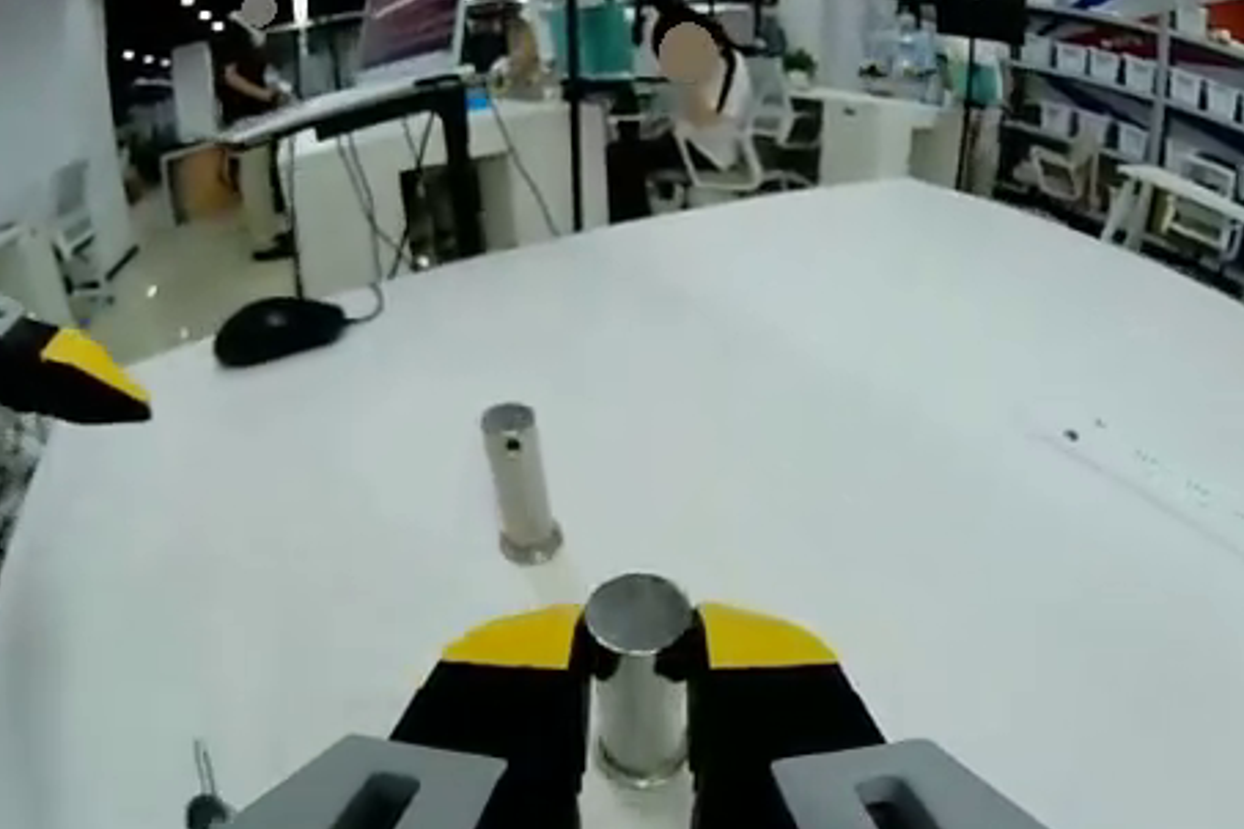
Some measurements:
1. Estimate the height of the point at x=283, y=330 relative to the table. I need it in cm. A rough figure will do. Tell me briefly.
Its height is 2 centimetres.
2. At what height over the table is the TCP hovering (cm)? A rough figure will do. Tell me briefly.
The tips are 6 centimetres up.
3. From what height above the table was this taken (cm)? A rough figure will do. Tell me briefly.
The camera is at 18 centimetres.
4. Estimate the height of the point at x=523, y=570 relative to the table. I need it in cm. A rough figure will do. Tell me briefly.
Its height is 0 centimetres.
